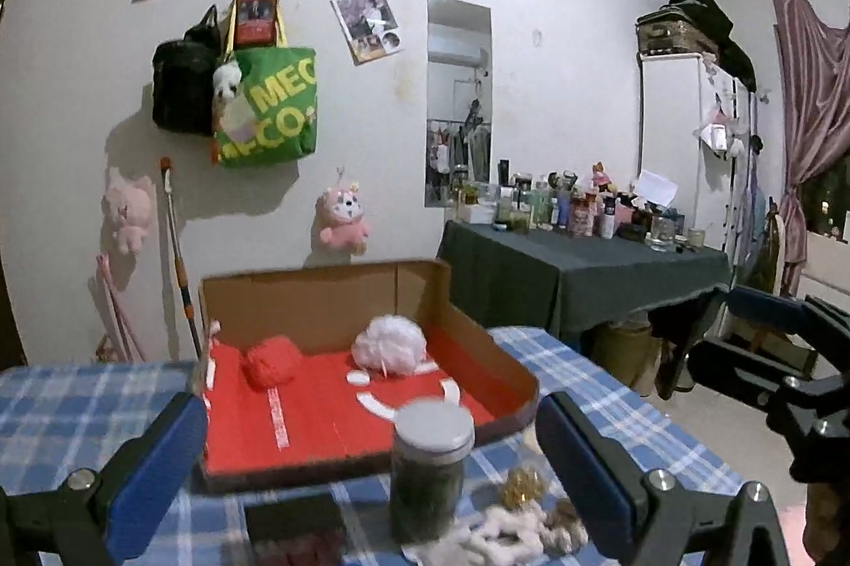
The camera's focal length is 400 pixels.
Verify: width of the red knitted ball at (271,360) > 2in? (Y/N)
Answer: Y.
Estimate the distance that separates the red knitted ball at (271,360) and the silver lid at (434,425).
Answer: Approximately 11.7in.
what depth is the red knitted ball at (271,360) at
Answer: Approximately 19.8in.
